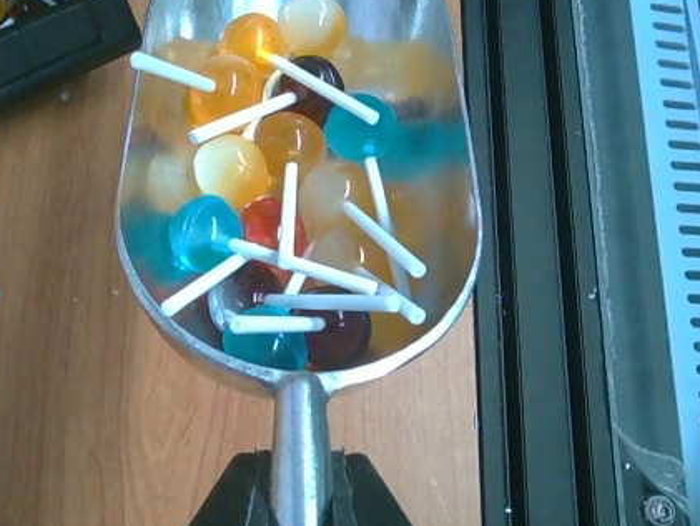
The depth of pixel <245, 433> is 259mm.
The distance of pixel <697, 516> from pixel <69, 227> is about 292mm.
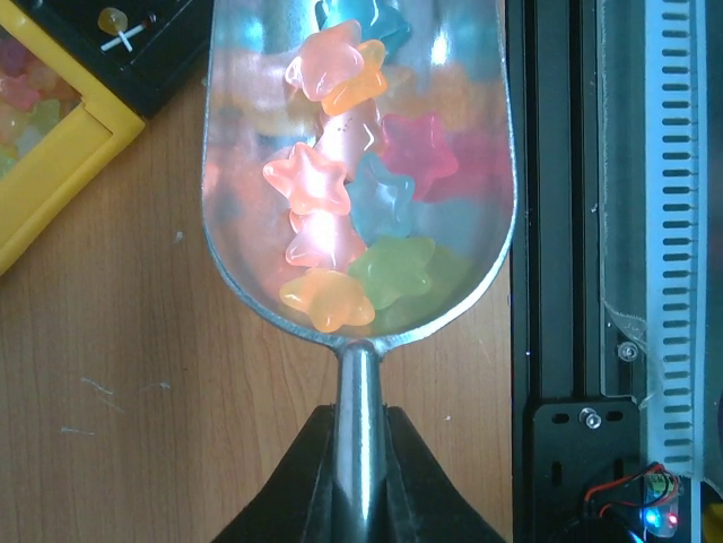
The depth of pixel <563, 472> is 277mm.
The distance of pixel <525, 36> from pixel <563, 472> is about 277mm.
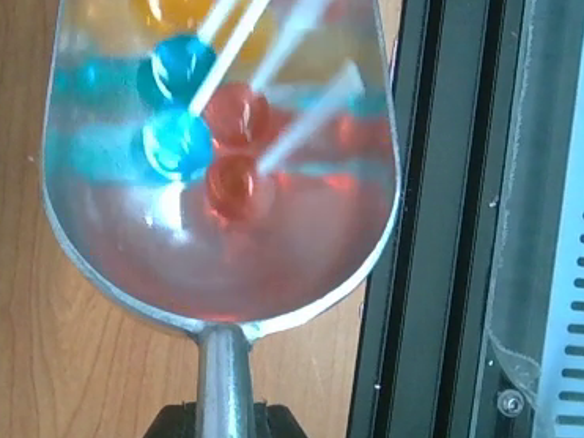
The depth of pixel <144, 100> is 113mm.
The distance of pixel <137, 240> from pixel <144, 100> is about 28mm.
